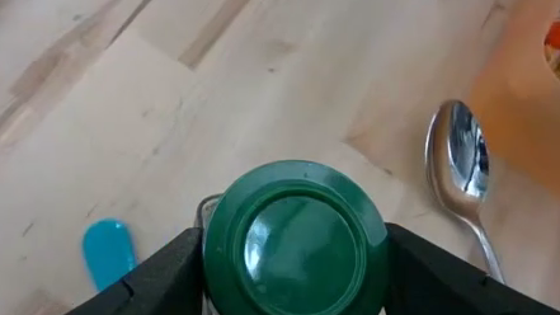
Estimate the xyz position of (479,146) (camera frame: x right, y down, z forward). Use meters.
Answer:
(0.108, -0.006, 0.232)

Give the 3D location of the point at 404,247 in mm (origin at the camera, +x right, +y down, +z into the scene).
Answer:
(27, 20, 92)

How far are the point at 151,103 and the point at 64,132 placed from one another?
4.5 cm

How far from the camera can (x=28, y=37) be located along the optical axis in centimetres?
20.3

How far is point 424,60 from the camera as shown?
0.26m

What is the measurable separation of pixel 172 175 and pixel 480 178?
163 mm

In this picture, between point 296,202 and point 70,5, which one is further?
point 70,5

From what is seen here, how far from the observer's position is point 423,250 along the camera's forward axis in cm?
9.0

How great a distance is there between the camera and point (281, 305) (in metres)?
0.09

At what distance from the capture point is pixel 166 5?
22.9 cm

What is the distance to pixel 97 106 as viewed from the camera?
0.20m

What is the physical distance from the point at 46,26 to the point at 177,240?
17.3 centimetres

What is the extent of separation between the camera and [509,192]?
24.9 centimetres

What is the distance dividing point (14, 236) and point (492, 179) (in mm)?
254

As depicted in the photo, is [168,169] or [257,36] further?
[257,36]

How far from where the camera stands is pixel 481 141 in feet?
0.76

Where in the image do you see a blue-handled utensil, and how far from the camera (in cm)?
[108, 252], 17.8 cm

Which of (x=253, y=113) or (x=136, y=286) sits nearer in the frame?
(x=136, y=286)
